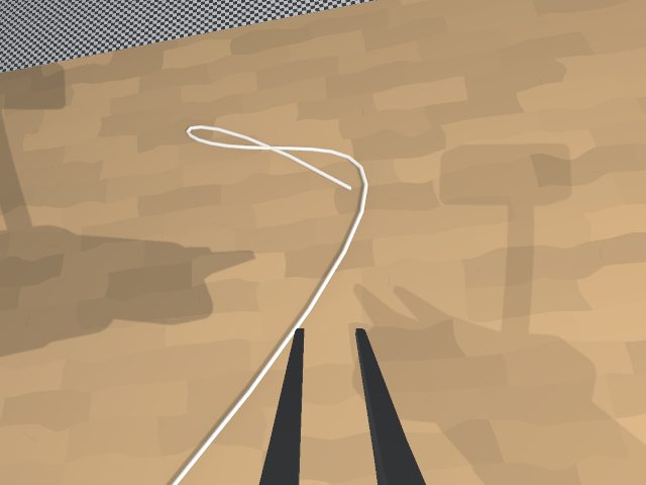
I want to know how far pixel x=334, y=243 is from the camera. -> 27.1 centimetres
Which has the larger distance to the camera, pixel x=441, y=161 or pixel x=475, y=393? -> Pixel x=441, y=161
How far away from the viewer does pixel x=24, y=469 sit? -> 25.2 centimetres
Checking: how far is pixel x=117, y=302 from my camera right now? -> 28.1 centimetres
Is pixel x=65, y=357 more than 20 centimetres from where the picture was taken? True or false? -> True
